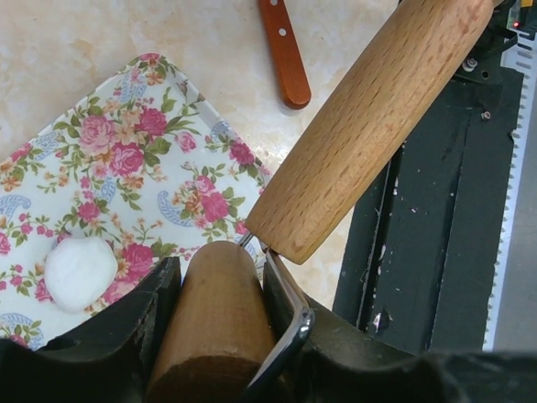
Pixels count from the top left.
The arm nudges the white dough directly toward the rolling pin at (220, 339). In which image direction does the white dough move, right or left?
right
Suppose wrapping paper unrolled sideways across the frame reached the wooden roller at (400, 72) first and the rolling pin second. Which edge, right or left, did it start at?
right
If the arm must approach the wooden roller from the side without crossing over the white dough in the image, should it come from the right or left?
right
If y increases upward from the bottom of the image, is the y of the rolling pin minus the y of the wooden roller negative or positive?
negative
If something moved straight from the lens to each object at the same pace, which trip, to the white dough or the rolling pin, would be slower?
the white dough
